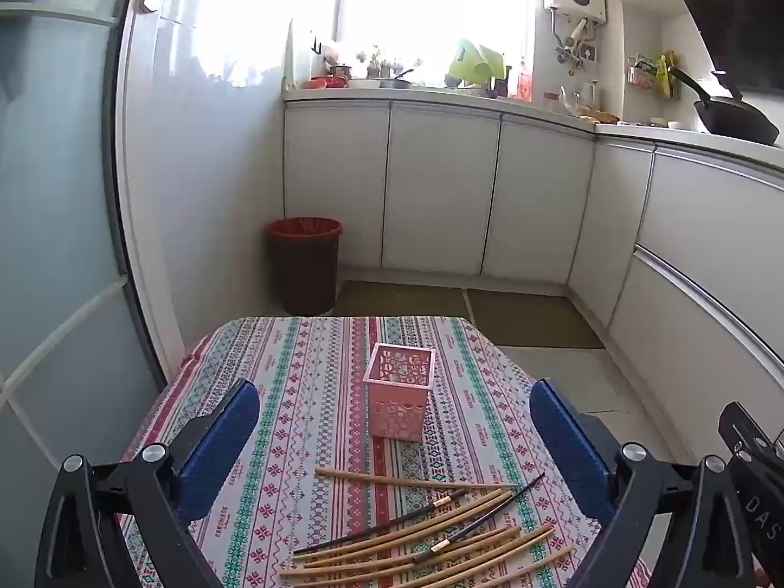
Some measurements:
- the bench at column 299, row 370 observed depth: 50 cm
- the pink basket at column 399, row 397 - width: 7 cm
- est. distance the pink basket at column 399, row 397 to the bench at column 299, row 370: 21 cm
